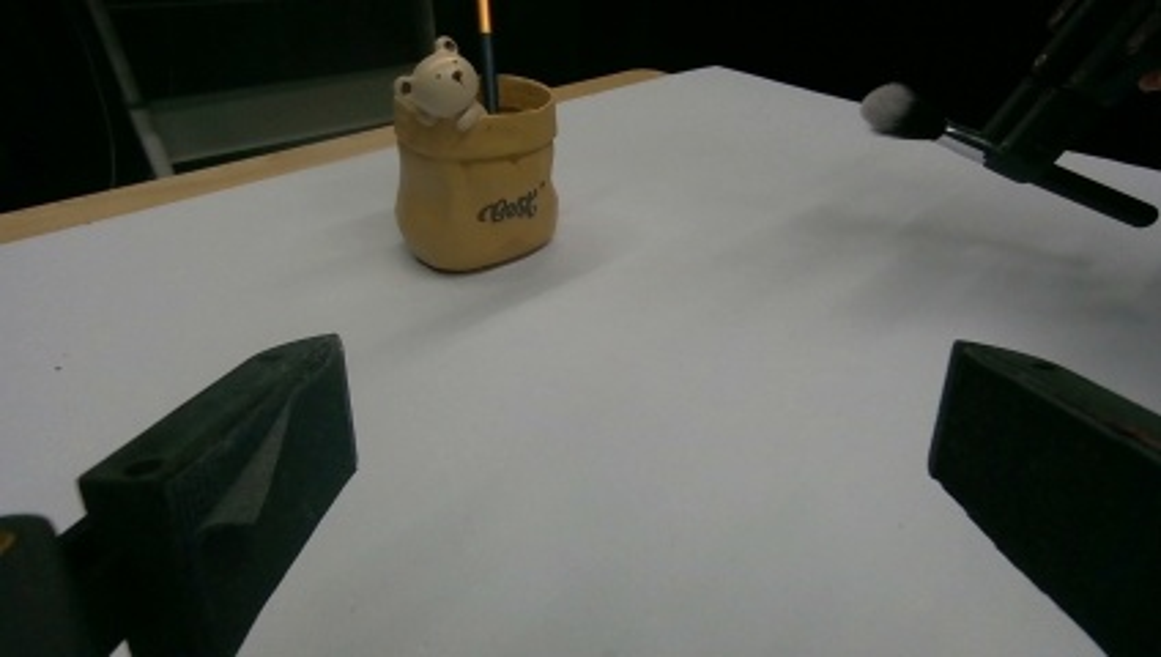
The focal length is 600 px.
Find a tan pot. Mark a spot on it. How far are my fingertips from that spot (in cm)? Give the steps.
Where the fingertips would meet: pixel (631, 368), depth ~ 11.4 cm
Tan pot: pixel (477, 203), depth ~ 28.0 cm
Ahead = object depth - fingertip depth = 28.0 - 11.4 = 16.6 cm
Right of the fingertips ~ -5.8 cm
Down from the fingertips ~ -6.6 cm
Straight-line distance = sqrt(ahead**2 + right**2 + down**2) = sqrt(16.6**2 + (-5.8)**2 + (-6.6)**2) = 18.8 cm
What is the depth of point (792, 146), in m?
0.471
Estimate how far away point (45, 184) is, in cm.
135.4
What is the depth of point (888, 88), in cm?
28.5
